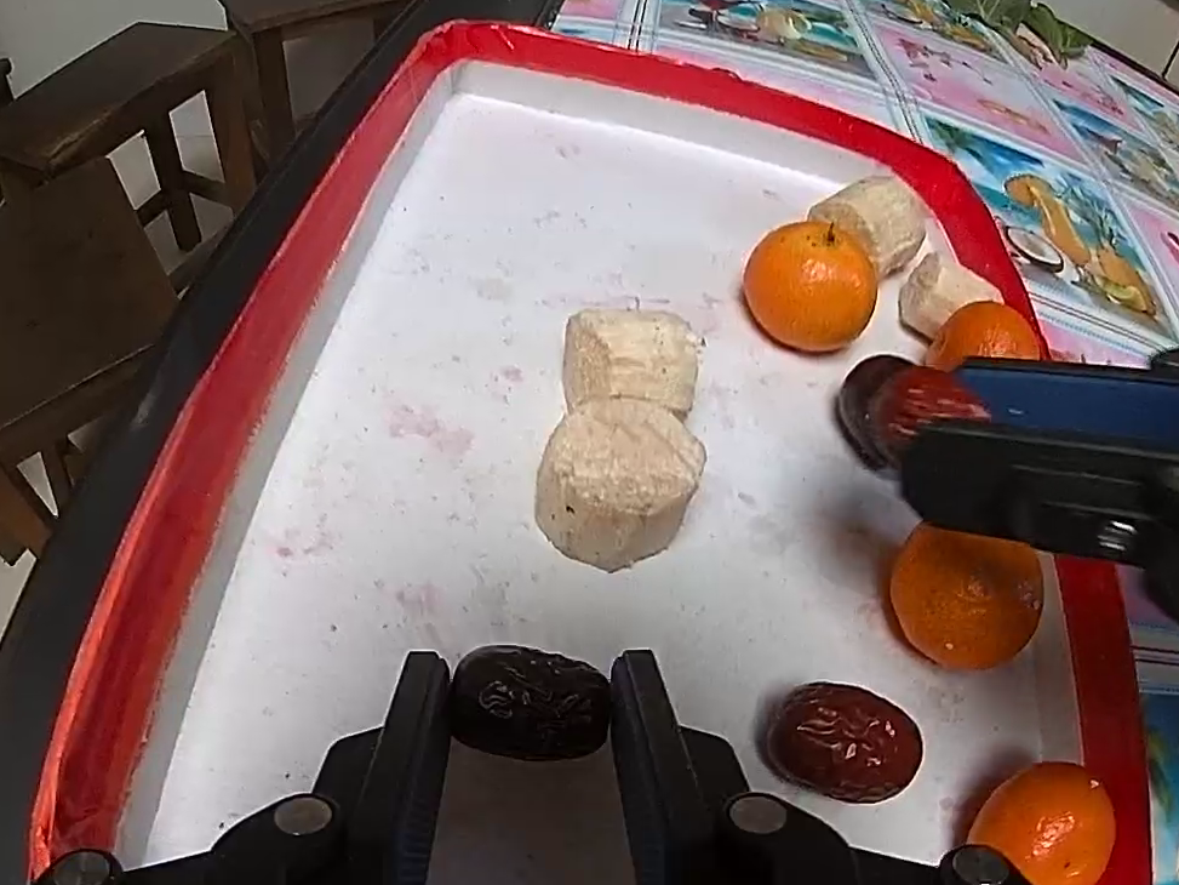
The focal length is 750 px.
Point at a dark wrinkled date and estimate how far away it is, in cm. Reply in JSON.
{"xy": [532, 702], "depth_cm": 11.2}
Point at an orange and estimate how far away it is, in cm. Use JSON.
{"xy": [1045, 833], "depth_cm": 10.5}
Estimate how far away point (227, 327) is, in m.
0.195
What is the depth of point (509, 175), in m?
0.229
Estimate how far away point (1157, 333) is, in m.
0.246
